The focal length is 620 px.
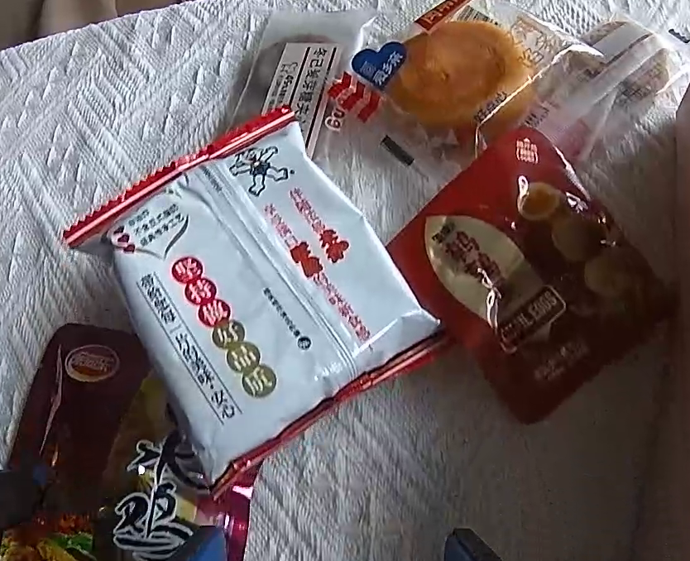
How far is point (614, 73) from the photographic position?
21.6 centimetres

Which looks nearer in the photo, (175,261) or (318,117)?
(175,261)

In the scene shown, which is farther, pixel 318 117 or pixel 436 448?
pixel 318 117

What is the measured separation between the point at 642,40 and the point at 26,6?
52.1 centimetres

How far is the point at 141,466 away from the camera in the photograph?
0.564 feet

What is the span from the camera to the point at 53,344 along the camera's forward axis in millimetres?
203

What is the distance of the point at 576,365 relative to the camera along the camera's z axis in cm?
17.5

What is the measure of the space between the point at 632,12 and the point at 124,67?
0.231 m

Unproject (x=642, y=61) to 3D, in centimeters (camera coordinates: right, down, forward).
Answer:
(11.7, -9.2, 21.6)

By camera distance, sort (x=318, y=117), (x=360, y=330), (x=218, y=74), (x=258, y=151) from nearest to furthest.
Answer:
(x=360, y=330)
(x=258, y=151)
(x=318, y=117)
(x=218, y=74)

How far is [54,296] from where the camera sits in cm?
21.9

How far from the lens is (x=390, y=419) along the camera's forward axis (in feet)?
0.603

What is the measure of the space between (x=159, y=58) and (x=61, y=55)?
62mm

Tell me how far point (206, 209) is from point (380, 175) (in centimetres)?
6.7

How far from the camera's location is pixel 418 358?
0.583ft

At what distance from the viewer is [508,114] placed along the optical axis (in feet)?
0.671

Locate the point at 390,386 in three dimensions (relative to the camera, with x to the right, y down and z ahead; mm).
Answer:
(14, 33, 188)
